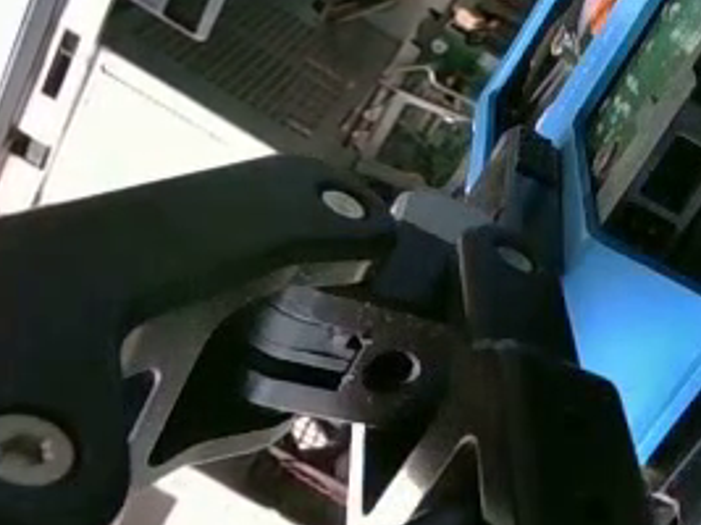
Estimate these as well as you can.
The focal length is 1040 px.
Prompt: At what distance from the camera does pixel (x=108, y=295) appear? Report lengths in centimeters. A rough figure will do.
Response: 9

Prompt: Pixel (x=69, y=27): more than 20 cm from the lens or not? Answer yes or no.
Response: Yes.

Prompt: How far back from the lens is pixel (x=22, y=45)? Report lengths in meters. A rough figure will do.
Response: 0.36

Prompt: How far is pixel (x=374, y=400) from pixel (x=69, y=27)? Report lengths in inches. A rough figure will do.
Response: 11

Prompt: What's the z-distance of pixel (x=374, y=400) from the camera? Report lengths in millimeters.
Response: 112

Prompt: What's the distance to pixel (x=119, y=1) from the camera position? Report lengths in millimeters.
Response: 358

